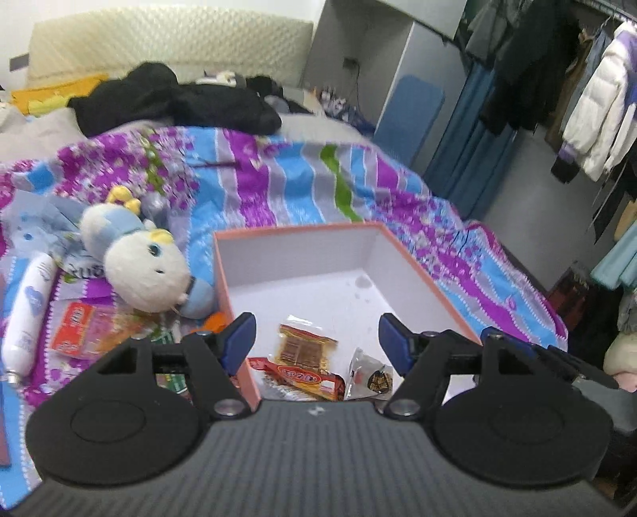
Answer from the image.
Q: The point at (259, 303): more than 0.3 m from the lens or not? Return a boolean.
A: True
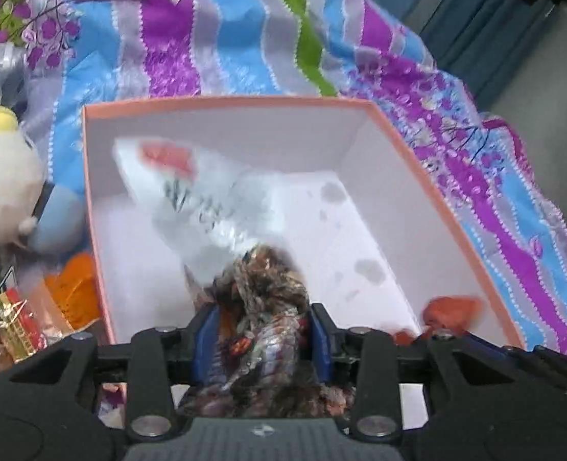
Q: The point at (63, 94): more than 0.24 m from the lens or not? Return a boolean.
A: True
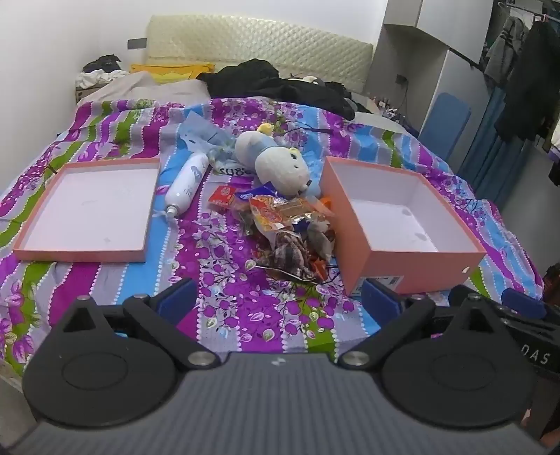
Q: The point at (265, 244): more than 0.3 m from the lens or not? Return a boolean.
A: True
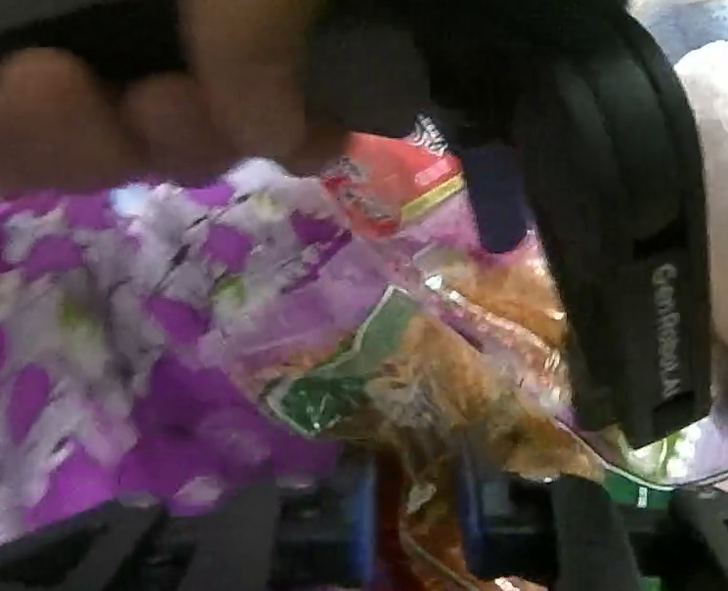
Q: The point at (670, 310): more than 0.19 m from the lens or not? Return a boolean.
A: False
